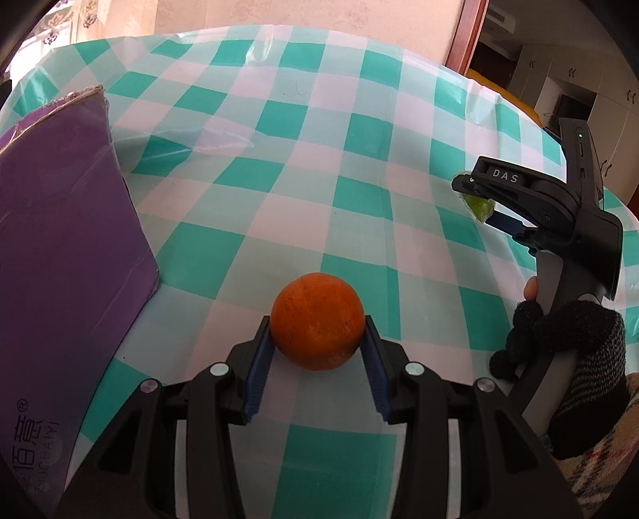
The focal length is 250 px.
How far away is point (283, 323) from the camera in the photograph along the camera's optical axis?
3.92 inches

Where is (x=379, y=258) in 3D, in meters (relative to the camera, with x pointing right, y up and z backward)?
(0.045, 0.004, -0.181)

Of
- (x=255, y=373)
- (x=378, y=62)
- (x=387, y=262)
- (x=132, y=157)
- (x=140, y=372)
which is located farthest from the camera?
(x=378, y=62)

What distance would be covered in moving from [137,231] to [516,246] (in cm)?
37.9

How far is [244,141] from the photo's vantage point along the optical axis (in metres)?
0.258

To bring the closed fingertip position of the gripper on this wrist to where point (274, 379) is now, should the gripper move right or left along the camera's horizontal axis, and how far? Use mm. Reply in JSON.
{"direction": "left", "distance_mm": 22}

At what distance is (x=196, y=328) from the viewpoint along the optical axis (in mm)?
122

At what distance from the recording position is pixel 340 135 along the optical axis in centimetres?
27.8

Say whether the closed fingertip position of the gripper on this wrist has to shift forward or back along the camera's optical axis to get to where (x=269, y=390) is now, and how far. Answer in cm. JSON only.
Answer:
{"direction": "back", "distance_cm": 2.1}

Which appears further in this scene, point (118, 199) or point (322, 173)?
point (322, 173)

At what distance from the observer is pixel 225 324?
0.127m

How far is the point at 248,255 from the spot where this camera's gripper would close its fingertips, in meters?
0.069

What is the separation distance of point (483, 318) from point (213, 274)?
0.201 meters

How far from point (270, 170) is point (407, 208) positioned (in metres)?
0.145

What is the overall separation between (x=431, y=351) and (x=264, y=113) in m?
0.317

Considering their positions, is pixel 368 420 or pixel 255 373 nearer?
pixel 255 373

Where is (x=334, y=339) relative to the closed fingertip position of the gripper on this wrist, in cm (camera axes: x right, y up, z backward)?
(0.7, 0.4, 3.5)

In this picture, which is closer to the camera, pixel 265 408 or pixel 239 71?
pixel 265 408

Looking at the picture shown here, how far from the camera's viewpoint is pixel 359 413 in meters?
0.108

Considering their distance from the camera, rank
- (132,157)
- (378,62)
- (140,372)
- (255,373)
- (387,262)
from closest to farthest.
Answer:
(255,373)
(140,372)
(387,262)
(132,157)
(378,62)

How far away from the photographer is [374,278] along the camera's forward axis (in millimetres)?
168

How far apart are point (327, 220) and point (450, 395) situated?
0.525 feet

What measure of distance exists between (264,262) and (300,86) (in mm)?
259

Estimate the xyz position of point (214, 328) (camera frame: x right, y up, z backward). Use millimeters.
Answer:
(-58, -36, -124)

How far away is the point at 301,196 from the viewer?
0.703 ft

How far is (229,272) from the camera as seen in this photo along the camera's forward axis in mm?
150

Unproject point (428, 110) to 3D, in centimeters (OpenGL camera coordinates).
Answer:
(15.2, 21.1, -26.9)
